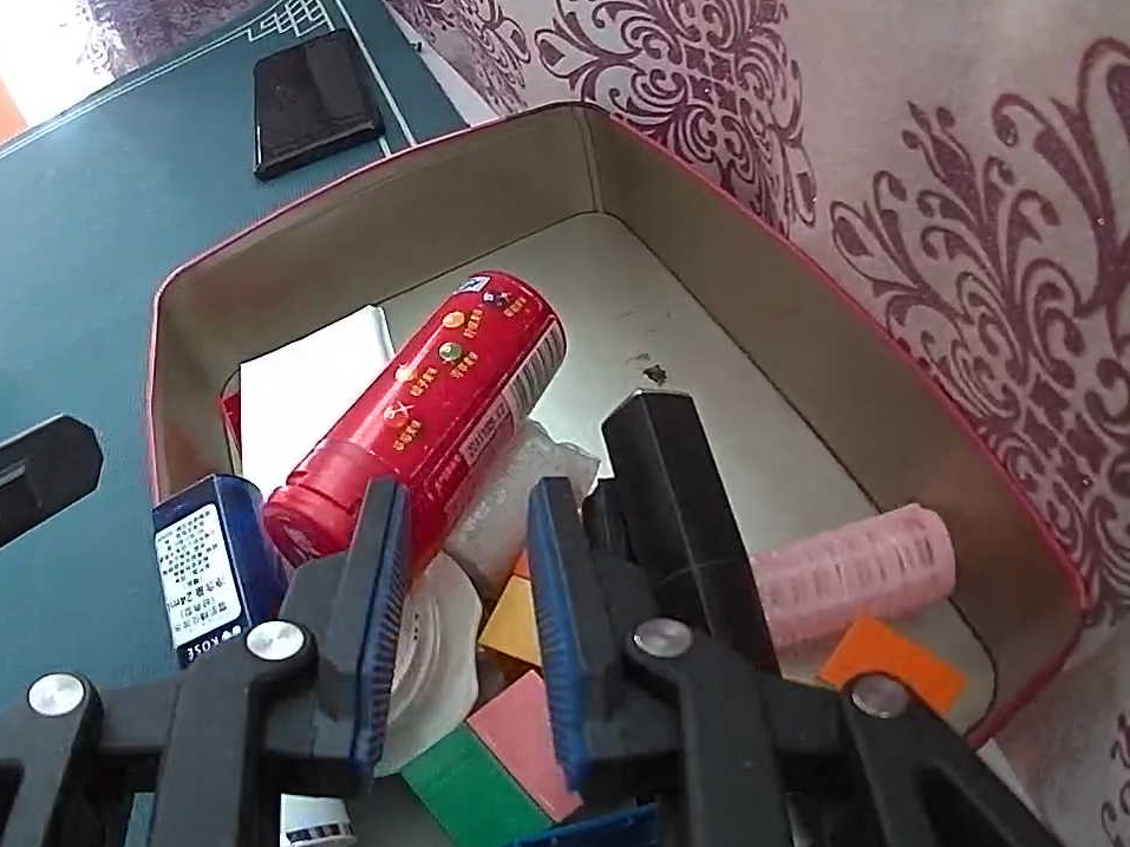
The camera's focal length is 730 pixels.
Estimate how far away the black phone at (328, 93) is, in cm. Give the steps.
Real size ~ 7.6 cm
Edges: (255, 122), (370, 77)
Apparent size = sqrt((370 - 255)**2 + (122 - 77)**2) = 123 px
Depth = focal length * real size / apparent size = 730 * 7.6 / 123 = 45.1 cm
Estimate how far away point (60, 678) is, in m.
0.067
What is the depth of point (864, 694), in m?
0.066
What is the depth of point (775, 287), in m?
0.200
